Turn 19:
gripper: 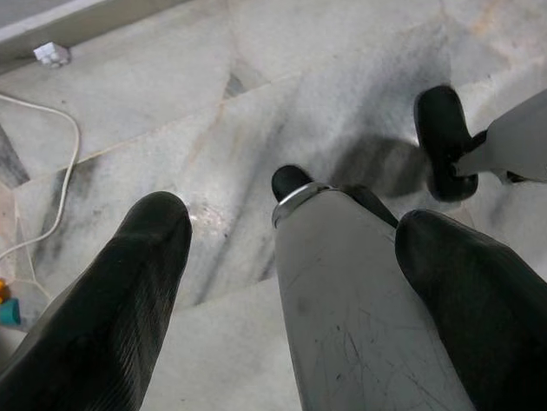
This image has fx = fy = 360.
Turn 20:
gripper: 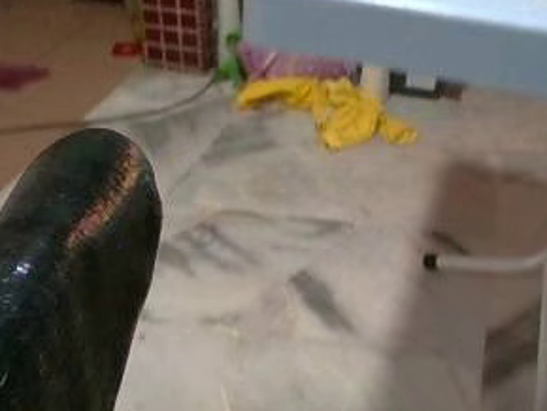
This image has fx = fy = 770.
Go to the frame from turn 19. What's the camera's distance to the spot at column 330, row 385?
Approximately 3.9 inches
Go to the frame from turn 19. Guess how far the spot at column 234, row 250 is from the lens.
Approximately 24.3 inches
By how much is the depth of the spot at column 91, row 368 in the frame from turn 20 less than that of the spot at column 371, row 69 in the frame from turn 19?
19.3 inches
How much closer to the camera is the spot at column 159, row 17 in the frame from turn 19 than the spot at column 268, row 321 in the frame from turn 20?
25.7 inches
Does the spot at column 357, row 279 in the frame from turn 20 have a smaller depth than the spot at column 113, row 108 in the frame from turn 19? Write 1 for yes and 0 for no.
0
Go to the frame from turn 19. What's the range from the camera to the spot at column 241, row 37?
Approximately 22.3 inches
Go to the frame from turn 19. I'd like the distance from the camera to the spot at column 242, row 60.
Approximately 22.5 inches
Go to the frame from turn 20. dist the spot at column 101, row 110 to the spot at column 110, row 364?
Approximately 66.6 inches
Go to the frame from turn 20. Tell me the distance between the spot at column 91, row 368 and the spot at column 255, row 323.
Approximately 44.9 inches
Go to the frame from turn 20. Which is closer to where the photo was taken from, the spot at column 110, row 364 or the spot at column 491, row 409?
The spot at column 110, row 364
